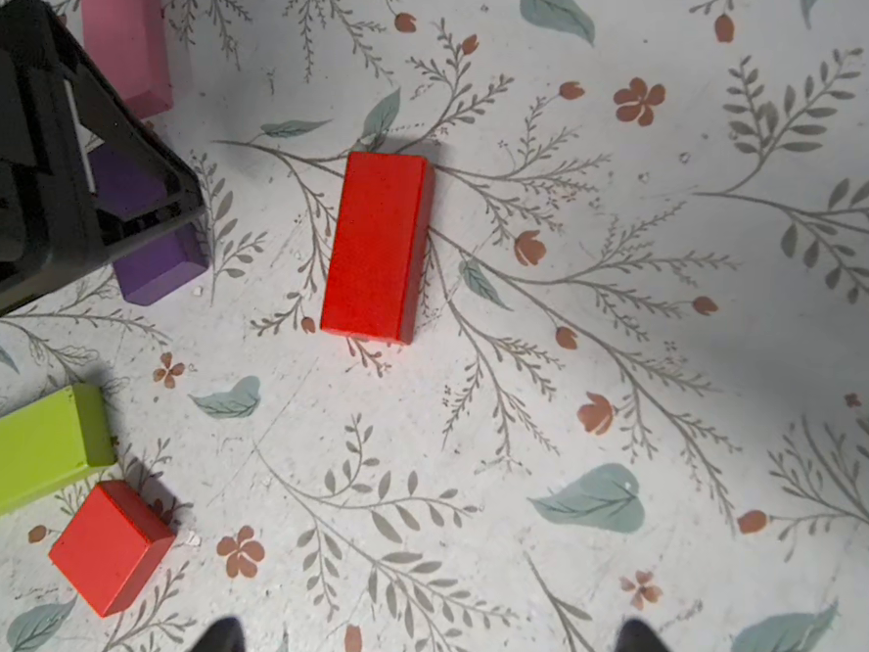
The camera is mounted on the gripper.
<question>To grasp the red block @ (375, 274), what opening width is needed? In m, please.</question>
<answer>0.031 metres.</answer>
<question>What would the red block @ (375, 274) measure tip to tip? In m, please.</question>
<answer>0.060 metres.</answer>
